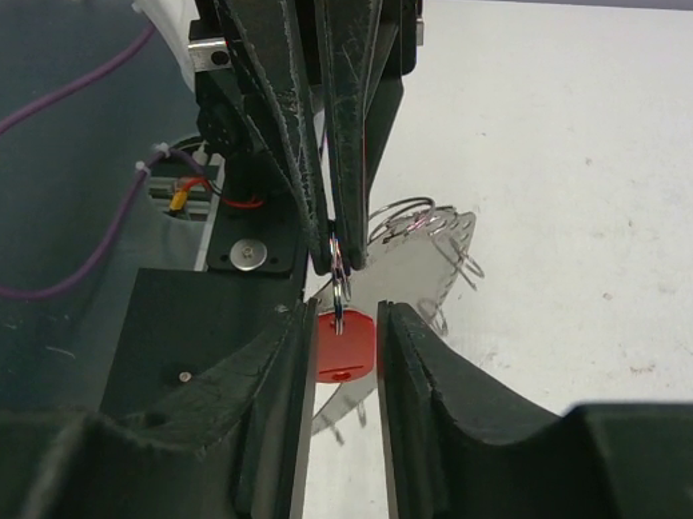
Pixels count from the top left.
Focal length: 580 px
[request] From this vantage point, how far off is the spot at <167, 410>?
[reply] 8.0 centimetres
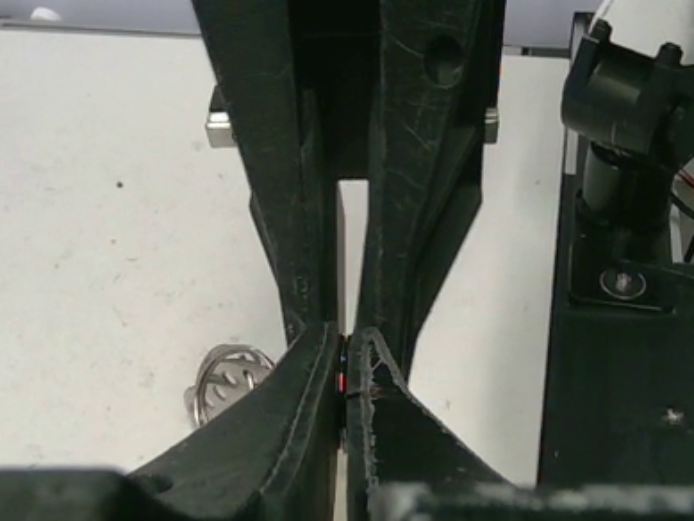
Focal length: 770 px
[request] From this vantage point, how far off is the spot at <157, 411>?
[reply] 49.4 centimetres
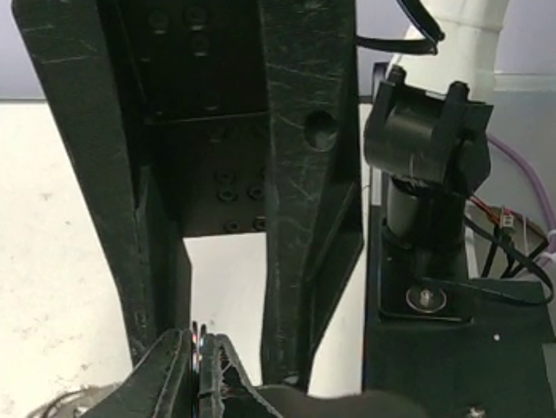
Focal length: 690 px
[request] From this vantage point, how far off is the spot at <470, 171>?
[reply] 51.0 centimetres
